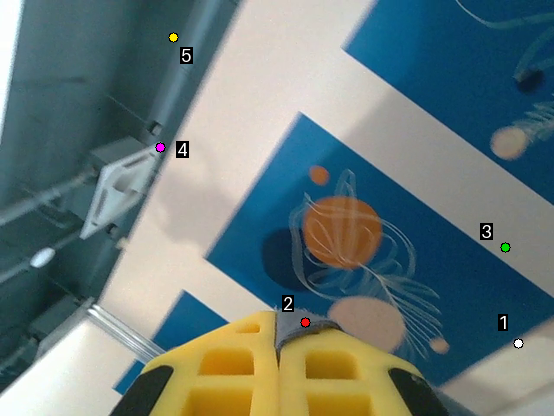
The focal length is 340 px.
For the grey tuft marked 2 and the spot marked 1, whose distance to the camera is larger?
the spot marked 1
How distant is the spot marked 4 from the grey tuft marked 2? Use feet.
12.4 feet
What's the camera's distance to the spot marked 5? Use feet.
10.2 feet
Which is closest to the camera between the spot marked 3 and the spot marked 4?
the spot marked 3
